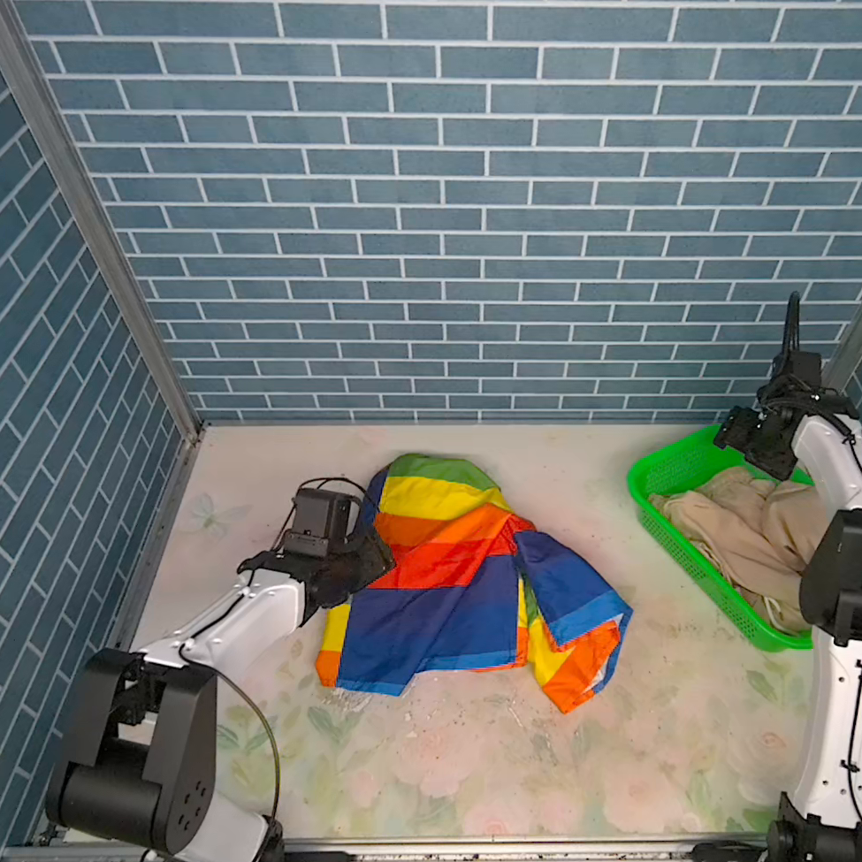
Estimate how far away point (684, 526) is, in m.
0.988
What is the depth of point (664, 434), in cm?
124.0
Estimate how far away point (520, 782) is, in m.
0.831
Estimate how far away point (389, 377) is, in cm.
120.2
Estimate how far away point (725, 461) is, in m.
1.132
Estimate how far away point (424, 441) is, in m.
1.233
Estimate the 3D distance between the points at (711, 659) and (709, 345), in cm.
54.6
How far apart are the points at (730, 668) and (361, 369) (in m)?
0.785
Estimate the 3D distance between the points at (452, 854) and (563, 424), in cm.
76.3
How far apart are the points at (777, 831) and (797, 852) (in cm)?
2.4
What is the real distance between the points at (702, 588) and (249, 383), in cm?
87.4
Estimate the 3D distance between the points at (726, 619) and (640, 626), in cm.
13.0
